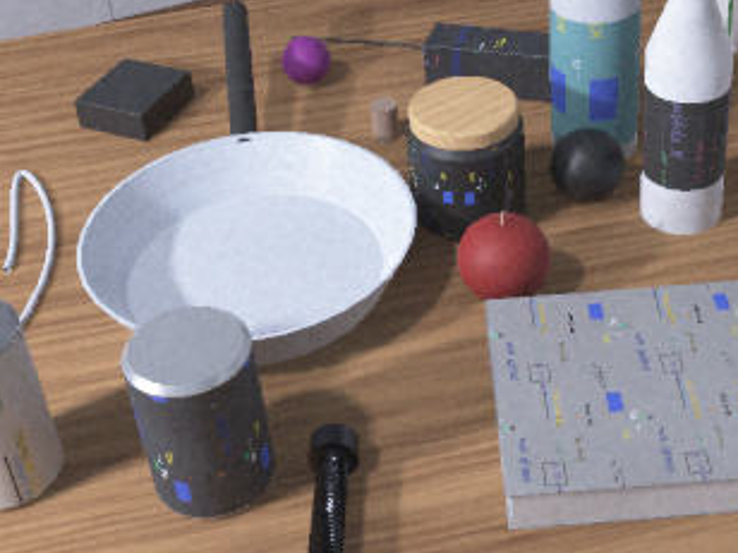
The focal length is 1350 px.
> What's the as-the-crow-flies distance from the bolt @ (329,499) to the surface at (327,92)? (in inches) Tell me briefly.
approx 18.9 inches
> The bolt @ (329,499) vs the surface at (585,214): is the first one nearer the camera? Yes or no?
yes
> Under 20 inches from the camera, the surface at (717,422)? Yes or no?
no
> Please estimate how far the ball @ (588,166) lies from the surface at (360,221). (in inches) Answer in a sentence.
It comes to 6.9 inches.
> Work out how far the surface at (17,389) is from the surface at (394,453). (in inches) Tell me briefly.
Best guess: 9.0 inches.
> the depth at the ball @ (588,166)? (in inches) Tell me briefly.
Estimated at 38.7 inches.
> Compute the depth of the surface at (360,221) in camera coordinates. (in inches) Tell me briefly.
40.3 inches or so.
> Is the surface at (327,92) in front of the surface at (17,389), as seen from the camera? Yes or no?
no
